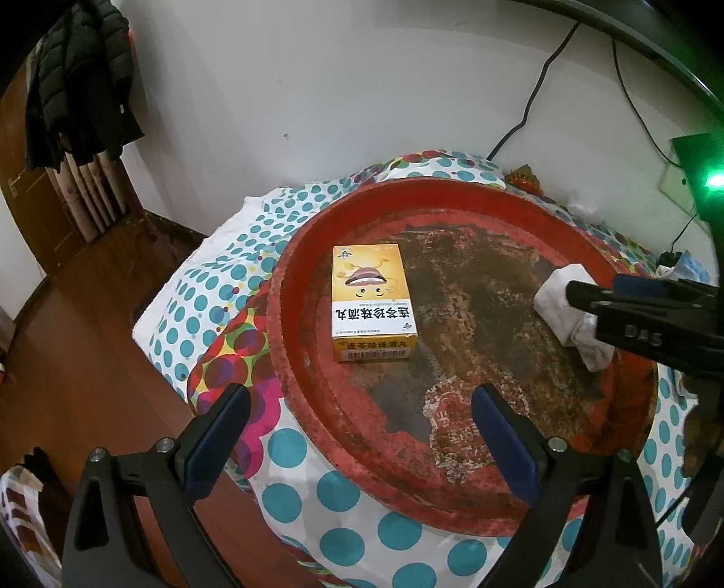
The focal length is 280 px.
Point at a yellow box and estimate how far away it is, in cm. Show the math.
Location: (373, 319)
Opposite edges: (331, 304), (410, 300)
Size in pixels = √((410 - 331)² + (304 - 300)²) = 79 px
Physical size ≈ 5.0 cm
Distance from the camera = focal length × physical size / size in pixels = 280 × 5.0 / 79 = 17.7 cm
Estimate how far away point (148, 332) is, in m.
0.36
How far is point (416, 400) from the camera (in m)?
0.17
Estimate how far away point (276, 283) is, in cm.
17.6
